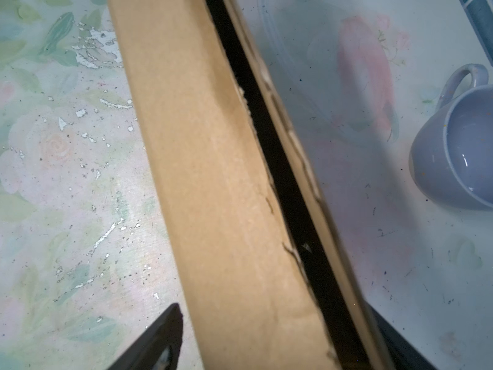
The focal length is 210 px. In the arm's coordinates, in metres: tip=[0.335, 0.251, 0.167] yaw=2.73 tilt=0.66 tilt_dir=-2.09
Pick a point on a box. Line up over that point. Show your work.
Box: pixel (212, 192)
Where the gripper would land: (263, 310)
Error right in the image ~ -0.020 m
Error up in the image ~ 0.046 m
Image right, in the arm's axes = (cos(yaw), sin(yaw)) = (cos(2.73), sin(2.73)) = (-0.916, 0.400)
Image up, in the arm's axes = (-sin(yaw), cos(yaw)) = (-0.400, -0.916)
Move = error right * image right + error up * image up = -0.020 * (-0.916, 0.400) + 0.046 * (-0.400, -0.916) = (0.000, -0.050) m
Target = tip + move = (0.335, 0.251) + (0.000, -0.050) = (0.335, 0.201) m
Distance to move = sqrt(0.000**2 + (-0.050)**2) = 0.050 m
Lined up before moving (within 0.02 m)? 0.050 >= 0.02, so no
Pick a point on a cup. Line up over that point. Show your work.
Cup: pixel (487, 150)
Where the gripper would land: (263, 310)
Error right in the image ~ 0.276 m
Error up in the image ~ 0.125 m
Image right, in the arm's axes = (cos(yaw), sin(yaw)) = (cos(2.73), sin(2.73)) = (-0.916, 0.400)
Image up, in the arm's axes = (-sin(yaw), cos(yaw)) = (-0.400, -0.916)
Move = error right * image right + error up * image up = 0.276 * (-0.916, 0.400) + 0.125 * (-0.400, -0.916) = (-0.303, -0.004) m
Target = tip + move = (0.335, 0.251) + (-0.303, -0.004) = (0.032, 0.247) m
Distance to move = sqrt((-0.303)**2 + (-0.004)**2) = 0.303 m
Lined up before moving (within 0.02 m)? 0.303 >= 0.02, so no
